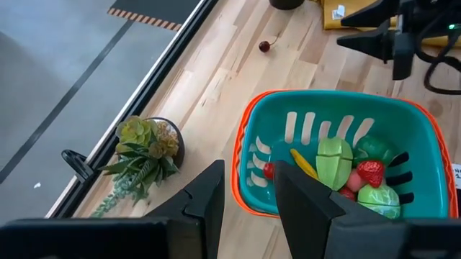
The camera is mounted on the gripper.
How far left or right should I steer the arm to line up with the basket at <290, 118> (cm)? Right: 8.0 centimeters
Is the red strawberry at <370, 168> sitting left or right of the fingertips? Right
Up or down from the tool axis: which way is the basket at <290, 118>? Down
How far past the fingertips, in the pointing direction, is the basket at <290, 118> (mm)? 252 millimeters
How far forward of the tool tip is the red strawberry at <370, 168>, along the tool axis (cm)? 17.1 centimeters
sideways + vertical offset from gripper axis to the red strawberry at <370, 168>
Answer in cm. Right: 16.9 centimeters, down: 9.3 centimeters
